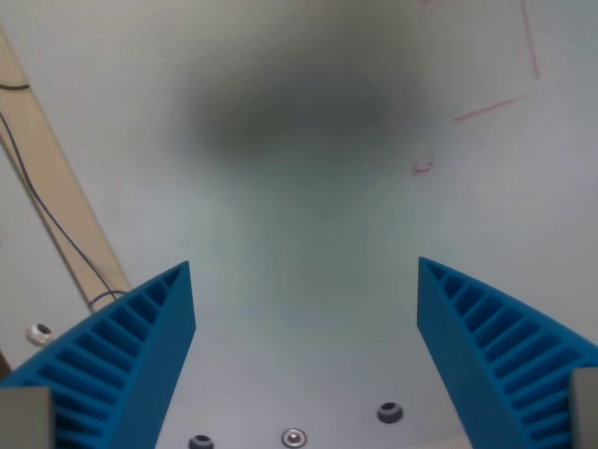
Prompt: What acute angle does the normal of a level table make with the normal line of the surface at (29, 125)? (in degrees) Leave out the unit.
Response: 1

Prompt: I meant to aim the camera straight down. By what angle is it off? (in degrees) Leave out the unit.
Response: 20

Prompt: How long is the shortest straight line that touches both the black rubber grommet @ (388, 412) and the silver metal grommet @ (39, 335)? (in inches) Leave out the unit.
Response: 8.7

